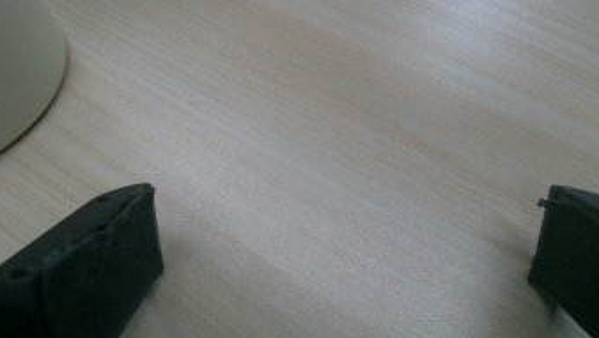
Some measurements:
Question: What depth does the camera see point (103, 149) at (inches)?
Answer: 4.5 in

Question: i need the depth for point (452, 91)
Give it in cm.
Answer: 12.2 cm

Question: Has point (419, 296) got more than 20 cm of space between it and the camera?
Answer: no

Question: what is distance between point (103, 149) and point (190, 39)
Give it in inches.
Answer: 1.9 in

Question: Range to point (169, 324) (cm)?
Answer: 9.2 cm

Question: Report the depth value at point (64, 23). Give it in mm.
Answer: 138 mm

